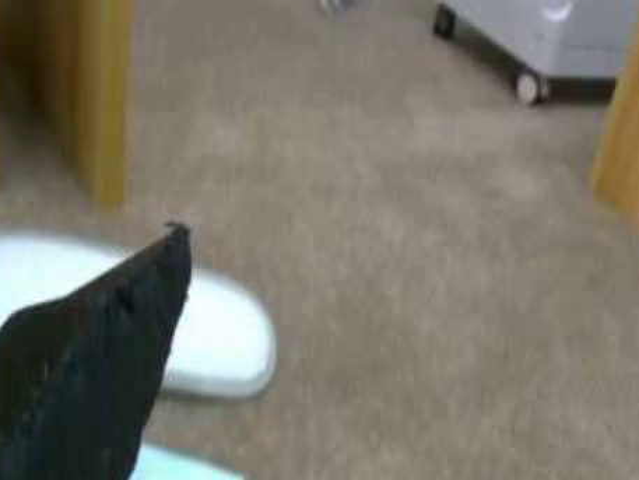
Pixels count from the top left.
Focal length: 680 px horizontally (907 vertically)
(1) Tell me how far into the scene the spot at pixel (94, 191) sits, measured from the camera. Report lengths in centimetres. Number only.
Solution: 68.4
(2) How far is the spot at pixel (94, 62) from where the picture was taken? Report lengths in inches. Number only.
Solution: 25.5
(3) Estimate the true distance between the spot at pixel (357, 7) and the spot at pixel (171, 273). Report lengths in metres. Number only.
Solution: 1.364
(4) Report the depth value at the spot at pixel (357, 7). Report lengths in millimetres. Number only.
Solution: 1425
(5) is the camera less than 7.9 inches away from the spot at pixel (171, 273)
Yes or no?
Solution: Yes.
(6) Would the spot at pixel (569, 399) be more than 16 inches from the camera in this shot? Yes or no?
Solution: Yes.
